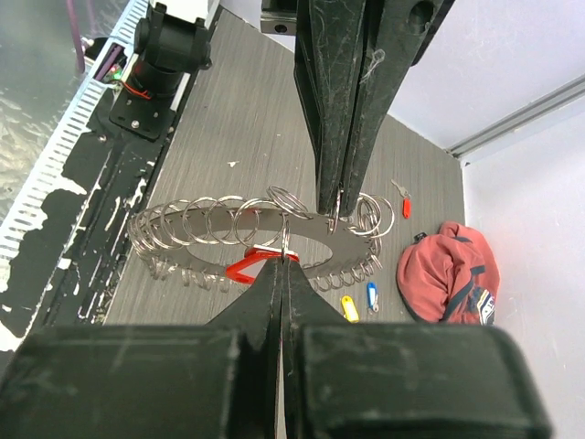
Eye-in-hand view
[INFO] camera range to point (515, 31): 696 mm.
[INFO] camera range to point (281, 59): 728 mm.
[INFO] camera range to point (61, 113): 470 mm.
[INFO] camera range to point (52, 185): 437 mm.
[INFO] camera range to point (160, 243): 181 mm.
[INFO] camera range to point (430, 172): 882 mm.
